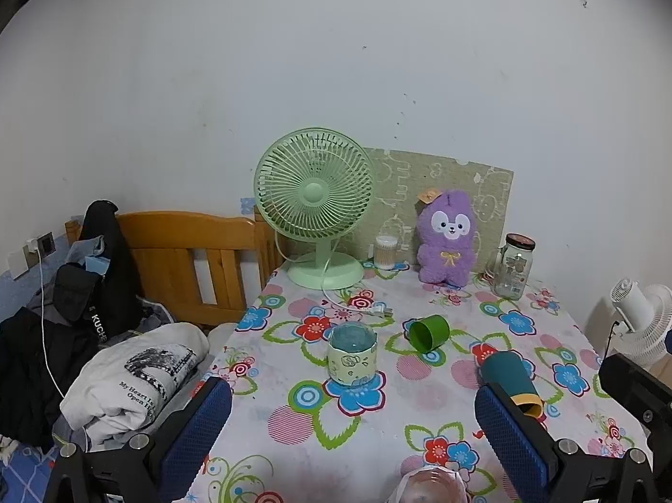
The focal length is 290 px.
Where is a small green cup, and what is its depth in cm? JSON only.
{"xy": [426, 333], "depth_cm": 46.1}
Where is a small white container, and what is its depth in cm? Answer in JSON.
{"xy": [384, 256], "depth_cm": 70.2}
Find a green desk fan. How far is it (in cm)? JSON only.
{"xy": [315, 181], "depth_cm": 46.3}
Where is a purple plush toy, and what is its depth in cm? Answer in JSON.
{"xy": [445, 224], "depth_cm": 61.4}
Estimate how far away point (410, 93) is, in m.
0.543
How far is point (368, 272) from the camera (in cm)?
69.5
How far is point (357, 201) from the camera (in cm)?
50.2
